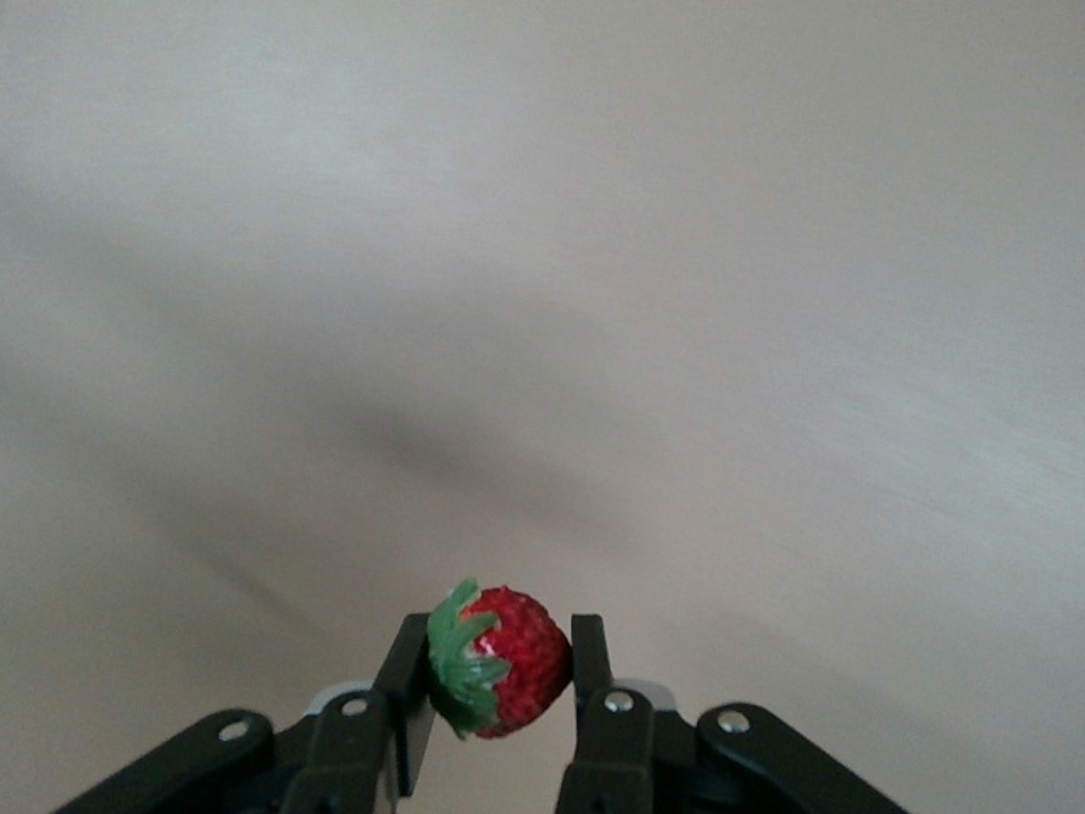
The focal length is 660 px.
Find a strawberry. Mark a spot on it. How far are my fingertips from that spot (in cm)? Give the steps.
Where the fingertips would meet: at (503, 648), depth ≈ 16.4 cm
Strawberry: at (499, 652), depth ≈ 13.2 cm
Ahead = object depth − fingertip depth = 13.2 − 16.4 = -3.2 cm
Right of the fingertips ≈ 0.1 cm
Down from the fingertips ≈ -1.1 cm
Total distance = √(ahead² + right² + down²) = √((-3.2)² + 0.1² + (-1.1)²) = 3.4 cm
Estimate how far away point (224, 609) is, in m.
0.337
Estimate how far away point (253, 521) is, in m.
0.330
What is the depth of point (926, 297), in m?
0.265
